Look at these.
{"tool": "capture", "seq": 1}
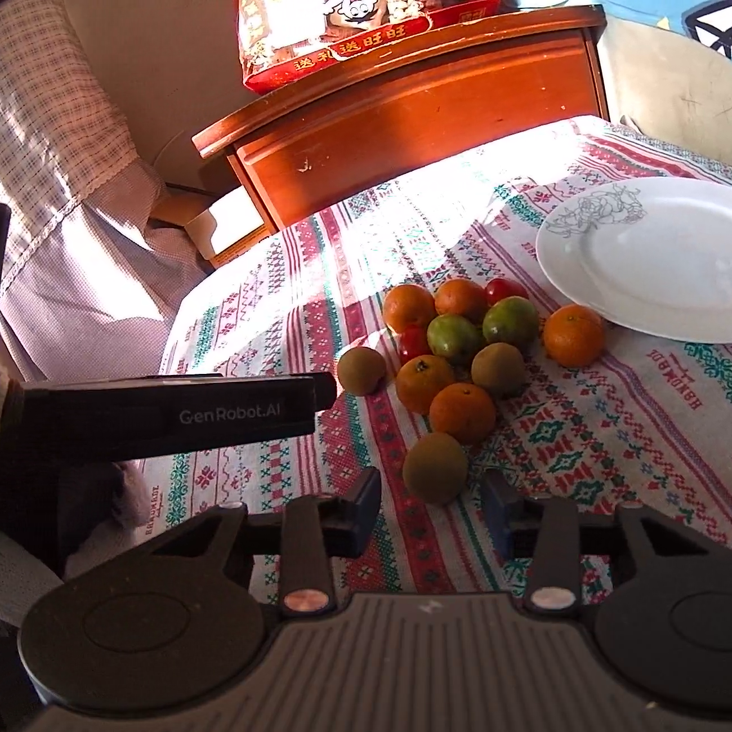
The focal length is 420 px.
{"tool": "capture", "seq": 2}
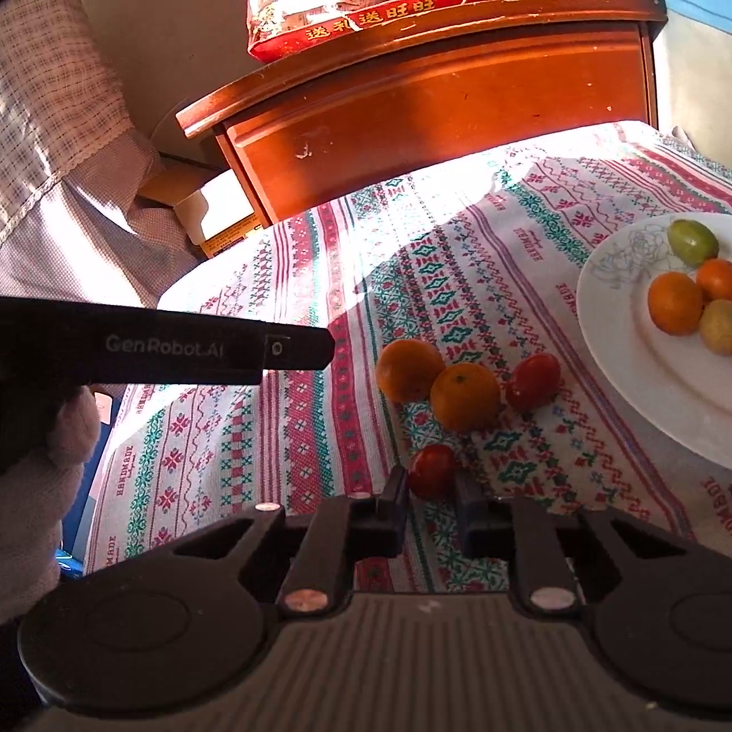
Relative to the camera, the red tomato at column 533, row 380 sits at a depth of one hundred seventy-seven millimetres.
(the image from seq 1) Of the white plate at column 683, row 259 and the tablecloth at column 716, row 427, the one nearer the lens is the tablecloth.
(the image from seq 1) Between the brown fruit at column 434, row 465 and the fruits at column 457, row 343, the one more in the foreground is the brown fruit.
